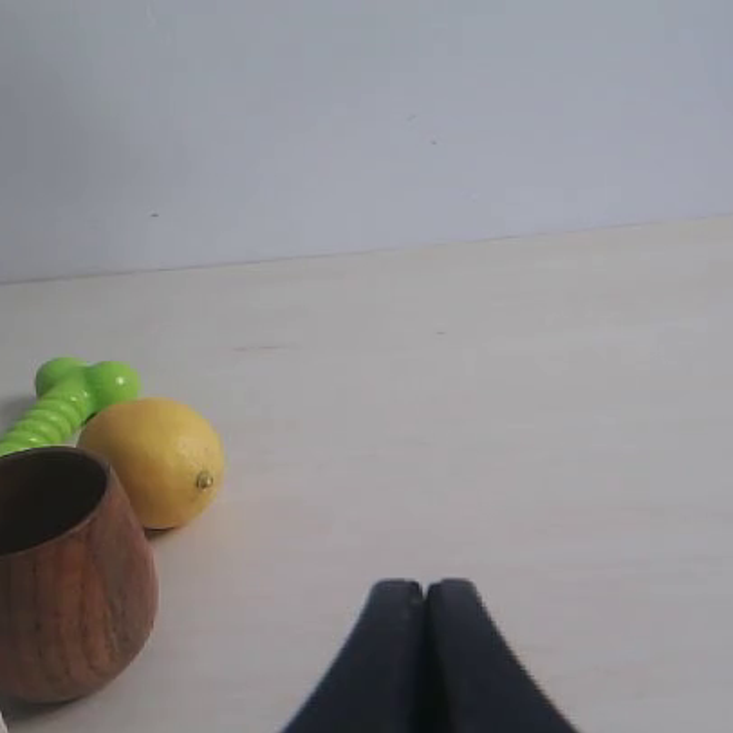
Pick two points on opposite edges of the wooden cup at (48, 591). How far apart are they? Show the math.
Real size ~ 9.2 cm
Opposite edges: (7, 457), (81, 697)
Size in the image = sqrt((81 - 7)**2 + (697 - 457)**2) = 251 px
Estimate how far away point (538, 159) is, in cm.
65.7
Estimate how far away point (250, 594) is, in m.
0.373
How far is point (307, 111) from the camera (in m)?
0.624
